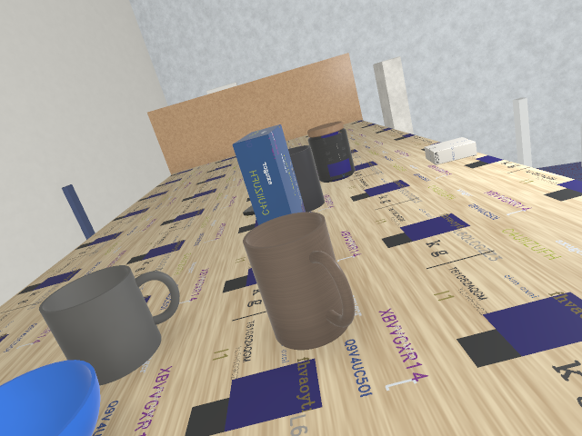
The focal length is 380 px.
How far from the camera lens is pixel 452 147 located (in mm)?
743

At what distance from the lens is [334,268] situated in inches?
11.37

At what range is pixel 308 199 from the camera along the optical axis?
694 mm

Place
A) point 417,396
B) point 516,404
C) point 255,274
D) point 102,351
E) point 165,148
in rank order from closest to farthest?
point 516,404, point 417,396, point 255,274, point 102,351, point 165,148

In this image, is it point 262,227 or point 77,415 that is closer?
point 77,415

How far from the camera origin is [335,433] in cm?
24.9

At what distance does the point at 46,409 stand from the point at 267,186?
0.938 ft

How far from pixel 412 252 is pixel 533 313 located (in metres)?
0.158

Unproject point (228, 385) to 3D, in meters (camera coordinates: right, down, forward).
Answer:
(-0.053, 0.143, 0.320)

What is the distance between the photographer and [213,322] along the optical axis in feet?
1.386

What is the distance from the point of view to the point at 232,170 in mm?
1419

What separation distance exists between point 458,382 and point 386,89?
1835 mm

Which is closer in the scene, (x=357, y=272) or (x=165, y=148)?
(x=357, y=272)

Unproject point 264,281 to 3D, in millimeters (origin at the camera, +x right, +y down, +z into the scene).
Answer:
(-23, 54, 324)

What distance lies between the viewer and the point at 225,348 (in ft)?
1.217

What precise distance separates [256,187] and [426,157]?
53.5cm

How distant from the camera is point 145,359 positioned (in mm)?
387
